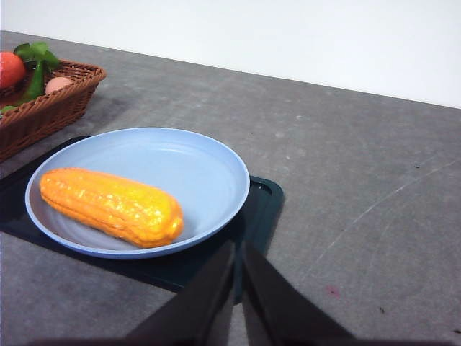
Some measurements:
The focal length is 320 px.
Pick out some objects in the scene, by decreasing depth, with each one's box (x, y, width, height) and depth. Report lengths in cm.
1. green pepper: [0, 42, 59, 71], 45.9 cm
2. red tomato: [0, 52, 26, 37], 44.6 cm
3. brown egg: [45, 76, 27, 18], 43.2 cm
4. brown wicker basket: [0, 60, 106, 102], 34.9 cm
5. light blue plate: [25, 128, 225, 132], 34.6 cm
6. black tray: [0, 136, 283, 165], 30.3 cm
7. yellow corn cob: [40, 167, 144, 81], 24.3 cm

